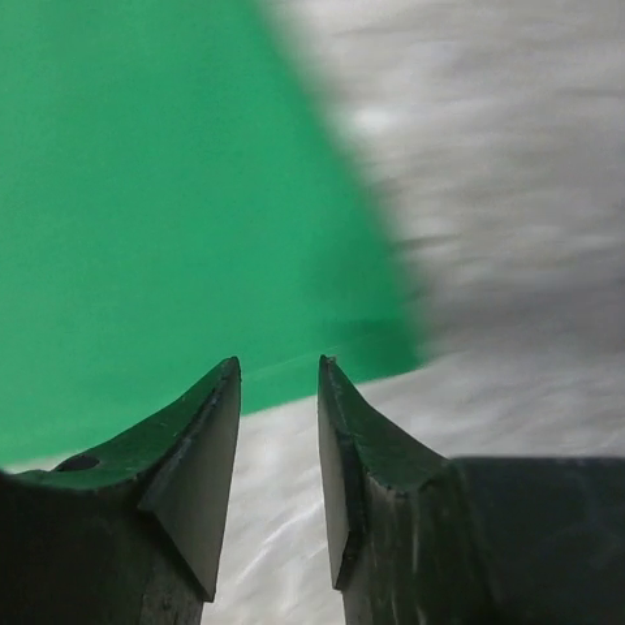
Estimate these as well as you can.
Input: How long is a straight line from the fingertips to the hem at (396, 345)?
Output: approximately 62 mm
